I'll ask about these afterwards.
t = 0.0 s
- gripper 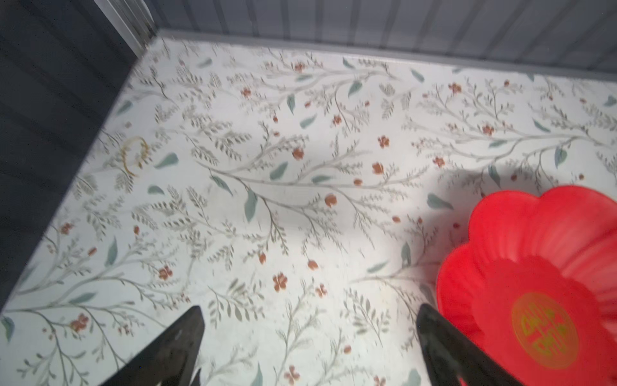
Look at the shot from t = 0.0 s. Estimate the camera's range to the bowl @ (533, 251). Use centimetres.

23.8

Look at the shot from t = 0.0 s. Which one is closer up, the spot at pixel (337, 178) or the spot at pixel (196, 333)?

spot at pixel (196, 333)

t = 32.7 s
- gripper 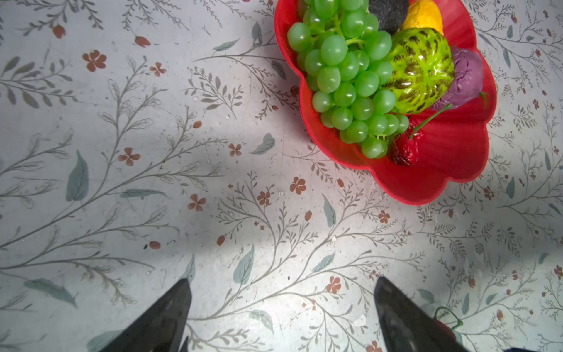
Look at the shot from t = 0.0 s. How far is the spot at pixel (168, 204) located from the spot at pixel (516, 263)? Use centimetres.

40.7

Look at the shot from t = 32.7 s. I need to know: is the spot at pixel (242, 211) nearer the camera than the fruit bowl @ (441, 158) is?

yep

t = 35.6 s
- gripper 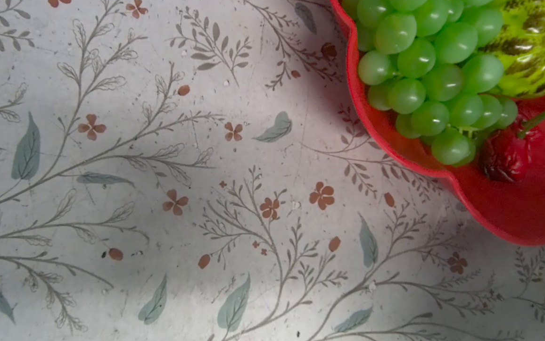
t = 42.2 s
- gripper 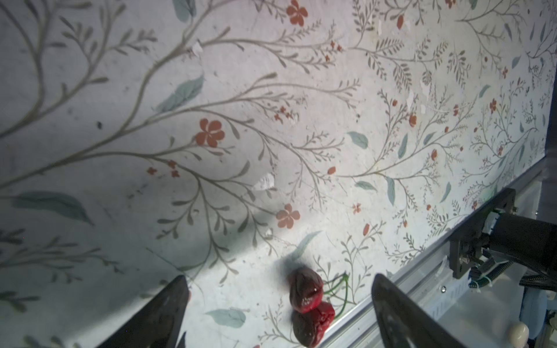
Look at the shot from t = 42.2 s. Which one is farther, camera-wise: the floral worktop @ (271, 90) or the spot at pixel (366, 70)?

spot at pixel (366, 70)

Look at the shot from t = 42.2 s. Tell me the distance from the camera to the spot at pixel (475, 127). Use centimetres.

25.0

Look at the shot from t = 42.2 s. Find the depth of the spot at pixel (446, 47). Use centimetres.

19.7

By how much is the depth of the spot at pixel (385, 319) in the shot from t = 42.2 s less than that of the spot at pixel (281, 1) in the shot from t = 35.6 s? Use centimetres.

14.2

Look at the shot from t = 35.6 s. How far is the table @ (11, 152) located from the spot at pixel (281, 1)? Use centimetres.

18.9

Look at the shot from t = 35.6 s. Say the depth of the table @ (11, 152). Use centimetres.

15.2

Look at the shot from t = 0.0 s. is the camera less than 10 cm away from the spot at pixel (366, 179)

nope

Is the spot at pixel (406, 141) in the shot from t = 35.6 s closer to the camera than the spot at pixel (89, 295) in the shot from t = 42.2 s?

nope

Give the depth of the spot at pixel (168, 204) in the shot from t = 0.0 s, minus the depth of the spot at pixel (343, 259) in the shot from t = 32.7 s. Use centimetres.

7.0

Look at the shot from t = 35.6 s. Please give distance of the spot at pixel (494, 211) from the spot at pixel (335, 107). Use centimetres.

10.6

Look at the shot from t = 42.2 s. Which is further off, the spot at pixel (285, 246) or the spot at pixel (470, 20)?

spot at pixel (470, 20)

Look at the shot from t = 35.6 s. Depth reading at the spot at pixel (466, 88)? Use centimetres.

19.8

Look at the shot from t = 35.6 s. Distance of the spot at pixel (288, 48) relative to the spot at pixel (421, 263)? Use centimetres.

15.9

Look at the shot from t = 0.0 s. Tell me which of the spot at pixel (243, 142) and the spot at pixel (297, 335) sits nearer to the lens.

spot at pixel (297, 335)

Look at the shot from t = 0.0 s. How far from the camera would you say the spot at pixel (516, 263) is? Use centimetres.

23.7

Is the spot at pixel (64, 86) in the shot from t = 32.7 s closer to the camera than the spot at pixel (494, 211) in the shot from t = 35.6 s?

yep

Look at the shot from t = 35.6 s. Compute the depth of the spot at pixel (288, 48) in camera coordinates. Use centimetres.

22.1

